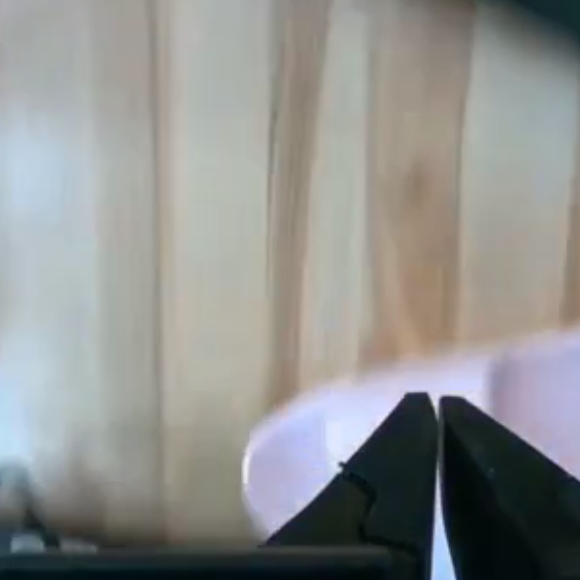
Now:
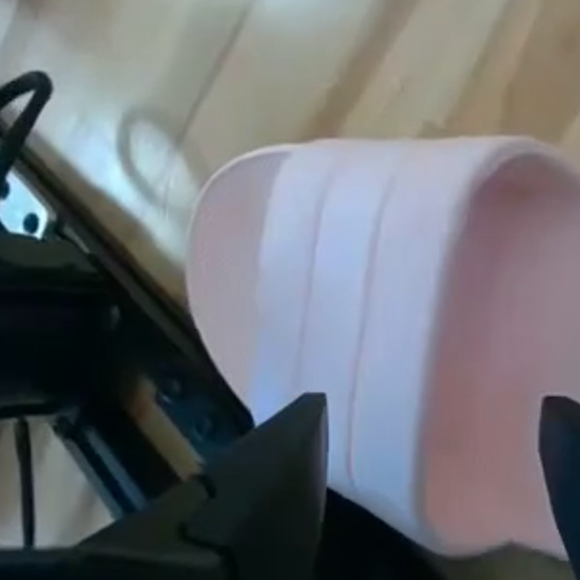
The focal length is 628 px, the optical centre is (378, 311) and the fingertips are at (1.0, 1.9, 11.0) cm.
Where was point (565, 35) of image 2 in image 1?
[423, 251]
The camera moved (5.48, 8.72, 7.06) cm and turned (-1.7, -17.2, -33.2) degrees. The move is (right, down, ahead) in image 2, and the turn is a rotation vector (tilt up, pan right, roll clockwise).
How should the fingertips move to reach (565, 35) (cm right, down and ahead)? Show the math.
In image 1: (423, 251)
Lens distortion: small
With the camera's turn undone = (423, 251) rotated by (1.7, 17.2, 33.2) degrees = (646, 321)
Disparity in y = 321 - 35 = 286 px
Pixels from centre = 321 - 311 = 10 px
Depth = (focal length * move down - pixels from centre * move ahead) / disparity = (628 * 8.72 - 10 * 7.06) / 286 = (5476.16 - 70.6) / 286 = 5405.56 / 286 = 18.9 cm
Right of the camera = (x - centre x) * depth / focal length = (565 - 378) * 18.9 / 628 = 5.6 cm
Down from the camera = (y - centre y) * depth / focal length = (35 - 311) * 18.9 / 628 = -8.3 cm
From the fingertips = (right, down, depth) - fingertips = (5.6, -8.3, 18.9) - (1.0, 1.9, 11.0) = (4.6, -10.2, 7.9) cm
Between the fingers? no
